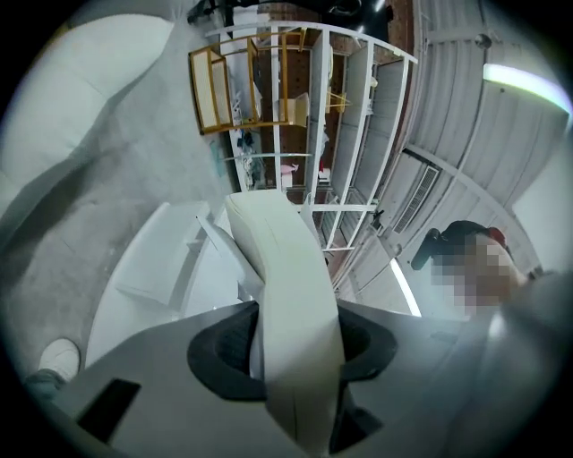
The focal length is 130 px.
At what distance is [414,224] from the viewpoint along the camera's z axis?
1.927 metres

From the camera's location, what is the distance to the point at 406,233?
6.984 feet

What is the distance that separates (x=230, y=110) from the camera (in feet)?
2.736
